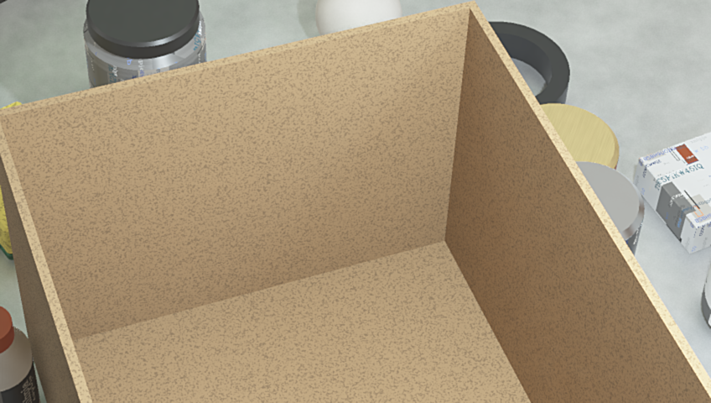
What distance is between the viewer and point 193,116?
3.335 ft

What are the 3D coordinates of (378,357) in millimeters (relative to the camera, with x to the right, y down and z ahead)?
(15, 103, 1127)

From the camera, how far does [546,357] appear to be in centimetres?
105.8

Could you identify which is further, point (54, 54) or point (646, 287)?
point (54, 54)

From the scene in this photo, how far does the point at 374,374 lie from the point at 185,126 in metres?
0.218

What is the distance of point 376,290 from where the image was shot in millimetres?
1165

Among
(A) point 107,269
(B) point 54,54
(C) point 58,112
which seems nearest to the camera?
(C) point 58,112

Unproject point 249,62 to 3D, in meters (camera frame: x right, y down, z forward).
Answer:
(-0.062, -0.082, 1.001)

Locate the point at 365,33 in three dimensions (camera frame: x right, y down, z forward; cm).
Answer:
(0.6, -10.0, 101.8)

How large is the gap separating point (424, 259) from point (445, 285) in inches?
1.05

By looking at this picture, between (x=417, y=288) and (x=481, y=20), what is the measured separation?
22.1 centimetres

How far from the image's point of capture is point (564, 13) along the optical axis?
1.365 m

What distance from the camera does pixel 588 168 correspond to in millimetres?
1100

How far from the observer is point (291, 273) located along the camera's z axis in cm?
116.0

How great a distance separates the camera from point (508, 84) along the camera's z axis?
1.005m

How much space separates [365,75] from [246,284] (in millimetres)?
188

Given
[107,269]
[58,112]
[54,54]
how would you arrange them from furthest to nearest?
[54,54] → [107,269] → [58,112]

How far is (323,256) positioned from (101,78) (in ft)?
0.629

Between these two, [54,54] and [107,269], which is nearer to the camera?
[107,269]

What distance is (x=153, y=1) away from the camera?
114.5 centimetres

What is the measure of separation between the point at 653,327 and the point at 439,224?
309 millimetres

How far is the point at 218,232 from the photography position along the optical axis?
1102mm
